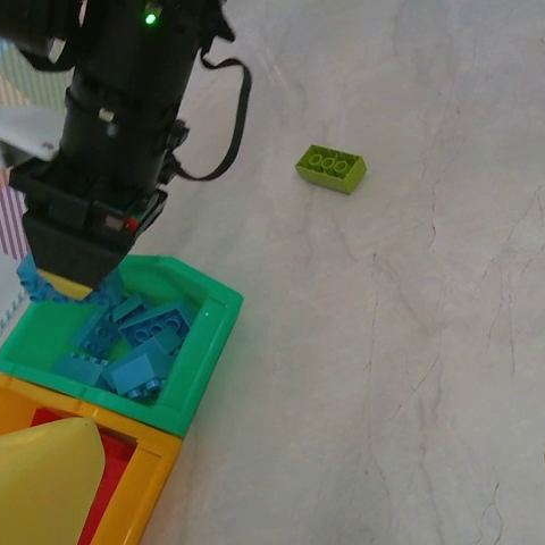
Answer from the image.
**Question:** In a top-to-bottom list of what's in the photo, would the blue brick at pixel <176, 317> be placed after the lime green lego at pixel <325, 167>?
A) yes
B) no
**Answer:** A

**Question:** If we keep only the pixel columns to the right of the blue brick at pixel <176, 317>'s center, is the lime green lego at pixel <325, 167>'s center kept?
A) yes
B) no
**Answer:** A

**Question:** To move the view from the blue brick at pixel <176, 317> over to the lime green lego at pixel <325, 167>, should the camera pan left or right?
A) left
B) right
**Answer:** B

